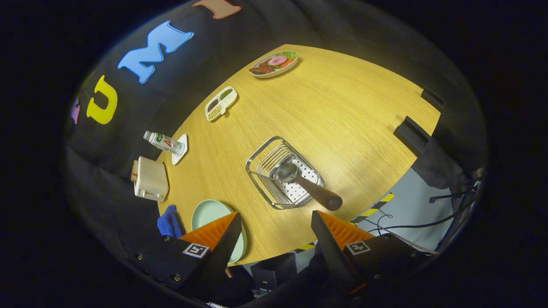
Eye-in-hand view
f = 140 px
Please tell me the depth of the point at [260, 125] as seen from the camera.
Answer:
Approximately 36.0cm.
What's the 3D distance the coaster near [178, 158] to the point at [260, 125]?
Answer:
Approximately 42.1cm.
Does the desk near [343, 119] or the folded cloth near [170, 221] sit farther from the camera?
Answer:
The folded cloth.
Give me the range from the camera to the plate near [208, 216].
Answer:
Approximately 30.8cm.
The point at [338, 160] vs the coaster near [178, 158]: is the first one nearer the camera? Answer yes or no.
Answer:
Yes.
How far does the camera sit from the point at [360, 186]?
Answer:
Approximately 18.9cm.
